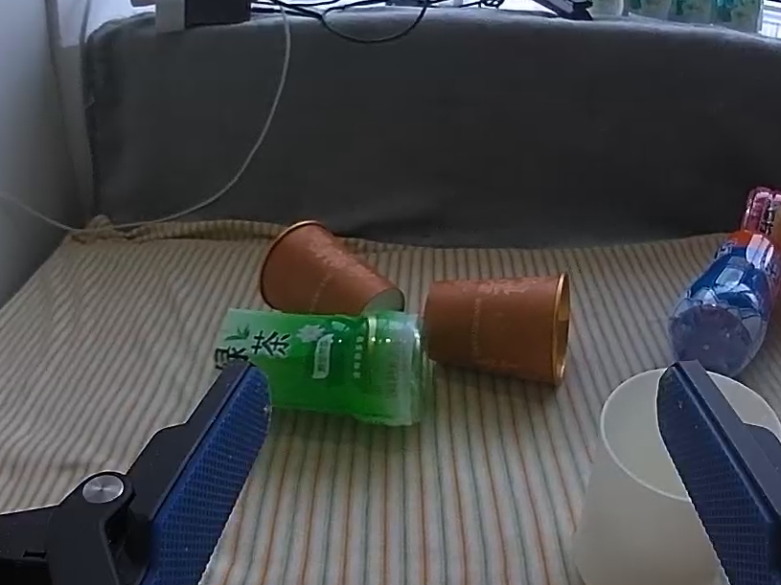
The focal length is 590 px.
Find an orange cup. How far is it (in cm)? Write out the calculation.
Position in the image: (510, 326)
Edges: (496, 279), (496, 373)
Size in pixels = 373 - 279 = 94 px
Physical size ≈ 5.9 cm
Distance = focal length * physical size / size in pixels = 590 * 5.9 / 94 = 37.0 cm
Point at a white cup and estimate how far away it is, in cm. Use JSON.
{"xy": [643, 551], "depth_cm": 19.4}
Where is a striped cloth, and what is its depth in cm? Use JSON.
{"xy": [398, 569], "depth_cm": 24.0}
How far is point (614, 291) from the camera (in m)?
0.474
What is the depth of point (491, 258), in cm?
52.4
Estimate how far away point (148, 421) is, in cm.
31.0
